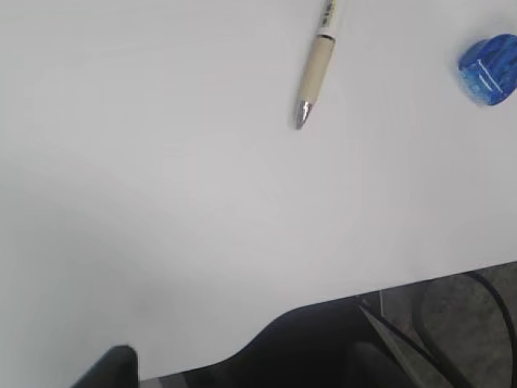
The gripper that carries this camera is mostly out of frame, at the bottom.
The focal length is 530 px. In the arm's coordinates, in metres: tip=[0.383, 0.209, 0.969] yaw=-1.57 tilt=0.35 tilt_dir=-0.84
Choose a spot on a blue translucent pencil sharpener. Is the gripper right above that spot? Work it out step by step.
Blue translucent pencil sharpener: at (494, 65)
Where the gripper would land: (150, 251)
Error right in the image ≈ 0.215 m
Error up in the image ≈ 0.113 m
Image right, in the arm's axes = (cos(yaw), sin(yaw)) = (cos(-1.57), sin(-1.57)) = (0.001, -1.000)
Image up, in the arm's axes = (-sin(yaw), cos(yaw)) = (1.000, 0.001)
Move = error right × image right + error up × image up = 0.215 × (0.001, -1.000) + 0.113 × (1.000, 0.001) = (0.113, -0.215) m
Goal = tip + move = (0.383, 0.209) + (0.113, -0.215) = (0.496, -0.006) m
Length of the move = √(0.113² + (-0.215)²) = 0.243 m
Lined up (within 0.02 m)? 0.243 ≥ 0.02, so no
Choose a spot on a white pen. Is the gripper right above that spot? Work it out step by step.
White pen: at (325, 40)
Where the gripper would land: (150, 251)
Error right in the image ≈ 0.103 m
Error up in the image ≈ 0.122 m
Image right, in the arm's axes = (cos(yaw), sin(yaw)) = (cos(-1.57), sin(-1.57)) = (0.001, -1.000)
Image up, in the arm's axes = (-sin(yaw), cos(yaw)) = (1.000, 0.001)
Move = error right × image right + error up × image up = 0.103 × (0.001, -1.000) + 0.122 × (1.000, 0.001) = (0.122, -0.103) m
Goal = tip + move = (0.383, 0.209) + (0.122, -0.103) = (0.505, 0.106) m
Length of the move = √(0.122² + (-0.103)²) = 0.160 m
Lined up (within 0.02 m)? 0.160 ≥ 0.02, so no
